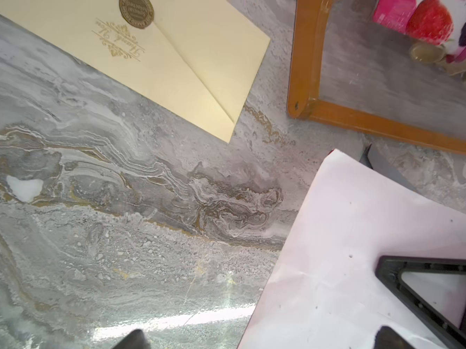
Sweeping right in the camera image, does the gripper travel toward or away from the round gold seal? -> Away from.
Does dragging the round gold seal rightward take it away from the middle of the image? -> No.
